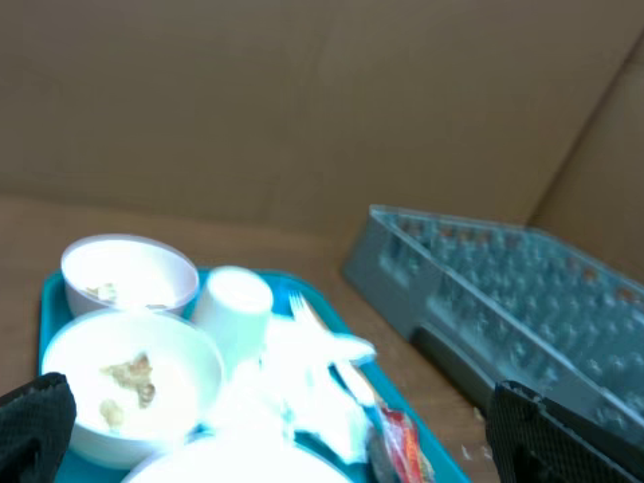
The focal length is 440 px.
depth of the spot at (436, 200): 88.1 cm
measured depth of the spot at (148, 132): 56.0 cm
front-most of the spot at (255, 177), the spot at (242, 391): the spot at (242, 391)
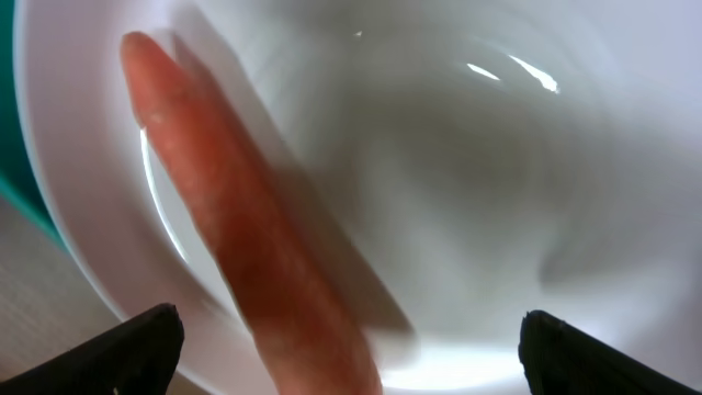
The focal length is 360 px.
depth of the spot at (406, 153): 9.5 cm
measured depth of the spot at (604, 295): 10.8 cm
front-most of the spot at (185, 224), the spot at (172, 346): the spot at (172, 346)
